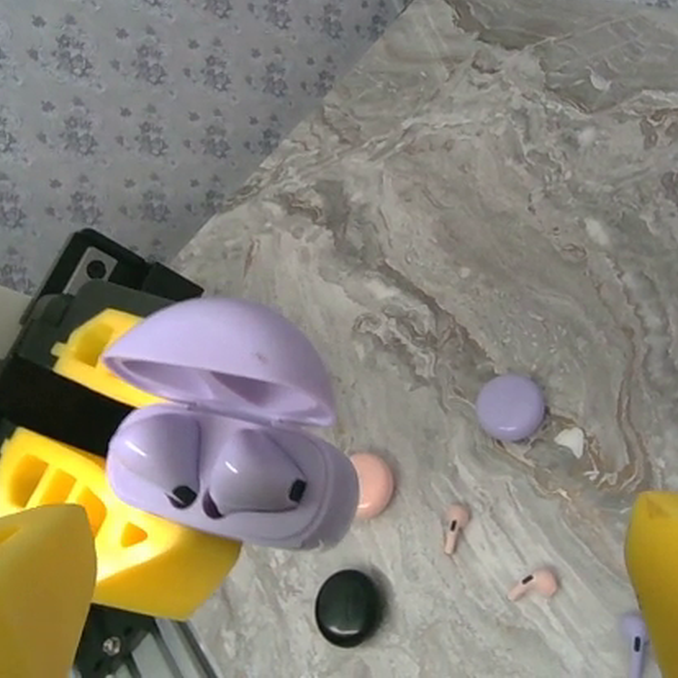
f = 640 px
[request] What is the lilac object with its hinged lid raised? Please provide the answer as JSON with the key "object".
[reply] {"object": "earbud charging case"}
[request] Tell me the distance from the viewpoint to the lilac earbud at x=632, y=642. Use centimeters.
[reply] ~35.9 centimetres
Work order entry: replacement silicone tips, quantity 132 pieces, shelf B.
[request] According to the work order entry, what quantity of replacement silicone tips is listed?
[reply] The listed quantity is 132 pieces.
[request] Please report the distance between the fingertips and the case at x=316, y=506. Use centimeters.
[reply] ~2.1 centimetres
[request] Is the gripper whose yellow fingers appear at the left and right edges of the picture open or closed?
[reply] The gripper is open.
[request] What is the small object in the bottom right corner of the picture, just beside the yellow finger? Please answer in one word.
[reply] Earbud
